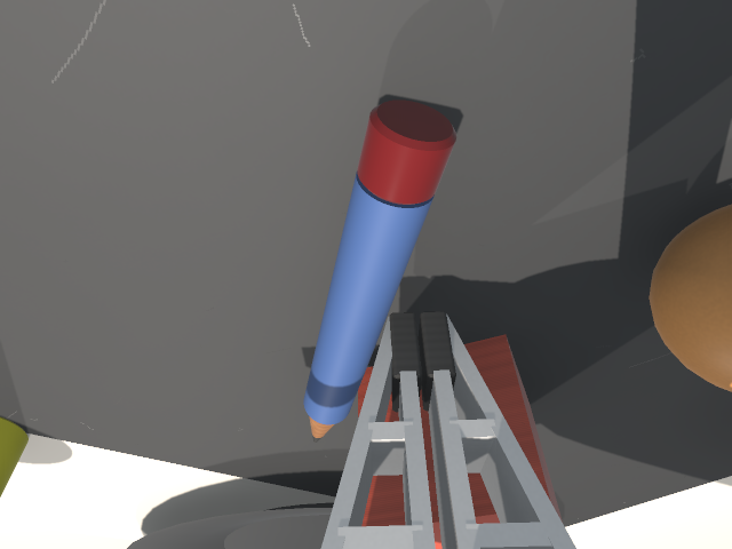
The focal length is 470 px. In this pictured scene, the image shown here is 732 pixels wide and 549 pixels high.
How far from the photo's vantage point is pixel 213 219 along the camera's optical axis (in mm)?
102

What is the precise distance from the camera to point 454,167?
9.3cm

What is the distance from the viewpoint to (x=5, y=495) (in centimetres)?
22.6

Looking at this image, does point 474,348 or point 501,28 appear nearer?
point 501,28

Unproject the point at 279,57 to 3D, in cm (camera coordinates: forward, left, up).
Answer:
(7.7, 1.4, 3.6)

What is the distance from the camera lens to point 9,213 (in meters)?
0.100

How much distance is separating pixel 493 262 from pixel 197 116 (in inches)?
2.85

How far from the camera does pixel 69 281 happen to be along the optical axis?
11.6 centimetres

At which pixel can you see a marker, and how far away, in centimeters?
[375,248], 8.9 centimeters

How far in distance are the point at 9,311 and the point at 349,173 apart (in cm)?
10.1

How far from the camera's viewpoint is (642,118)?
0.282 ft

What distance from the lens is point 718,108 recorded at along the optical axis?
8.5cm

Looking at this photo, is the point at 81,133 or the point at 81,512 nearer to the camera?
the point at 81,133

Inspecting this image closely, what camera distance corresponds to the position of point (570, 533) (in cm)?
28.9

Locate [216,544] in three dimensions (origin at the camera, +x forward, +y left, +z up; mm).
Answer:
(275, 88, -159)

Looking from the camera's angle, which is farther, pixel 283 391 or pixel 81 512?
pixel 81 512

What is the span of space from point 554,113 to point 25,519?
320 mm
